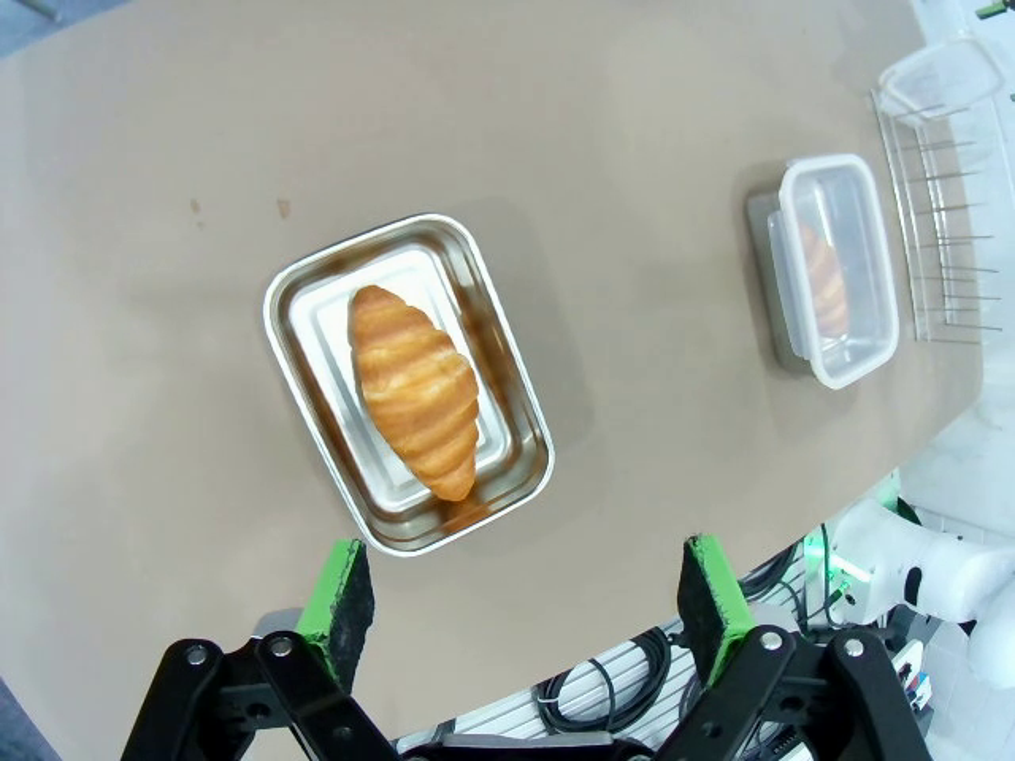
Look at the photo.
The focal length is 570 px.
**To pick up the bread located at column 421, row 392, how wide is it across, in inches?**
2.6

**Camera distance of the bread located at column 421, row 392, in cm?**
32.9

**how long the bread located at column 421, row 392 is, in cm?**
12.8

